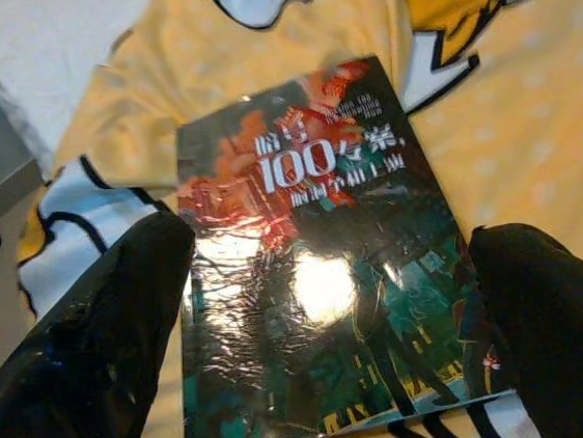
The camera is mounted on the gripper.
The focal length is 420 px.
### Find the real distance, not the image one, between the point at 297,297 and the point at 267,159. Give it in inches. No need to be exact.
3 inches

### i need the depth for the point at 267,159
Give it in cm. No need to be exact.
24 centimeters

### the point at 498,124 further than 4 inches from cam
yes

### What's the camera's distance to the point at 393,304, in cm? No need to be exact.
18 centimeters

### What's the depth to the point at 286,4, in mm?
309 millimeters

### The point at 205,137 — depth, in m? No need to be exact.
0.27 meters

